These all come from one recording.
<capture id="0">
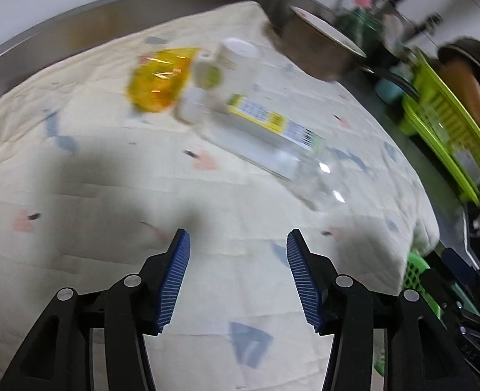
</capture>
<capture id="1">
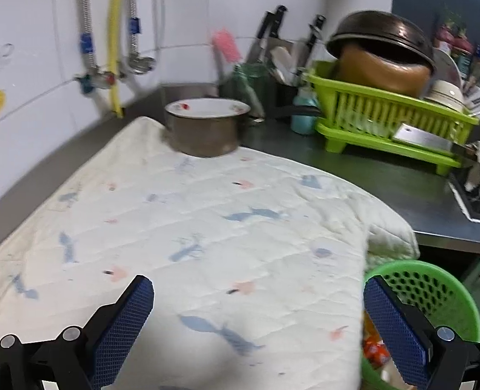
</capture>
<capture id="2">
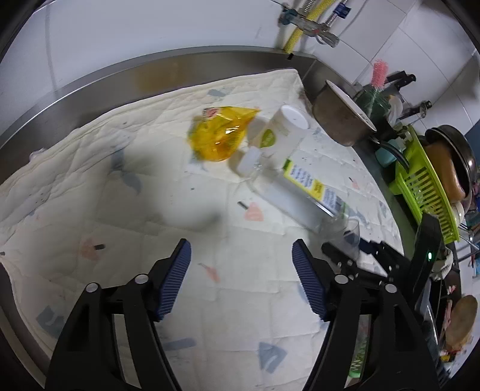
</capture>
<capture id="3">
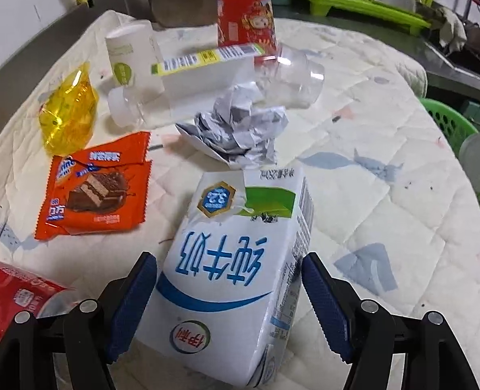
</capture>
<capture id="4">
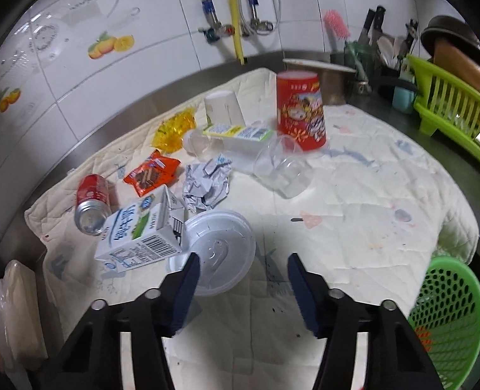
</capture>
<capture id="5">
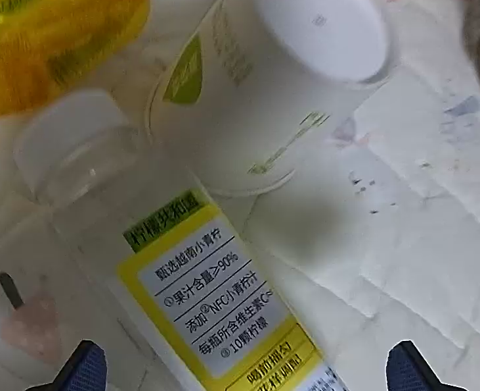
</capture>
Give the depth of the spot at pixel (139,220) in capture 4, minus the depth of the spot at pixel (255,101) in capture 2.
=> -0.180 meters
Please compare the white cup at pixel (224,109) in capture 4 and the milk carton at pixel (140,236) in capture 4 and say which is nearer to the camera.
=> the milk carton
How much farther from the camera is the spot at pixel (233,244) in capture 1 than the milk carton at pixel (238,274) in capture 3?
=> 0.266 meters
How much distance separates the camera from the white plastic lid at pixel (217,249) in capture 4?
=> approximately 0.199 meters
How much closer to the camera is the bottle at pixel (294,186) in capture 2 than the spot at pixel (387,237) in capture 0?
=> 0.079 meters
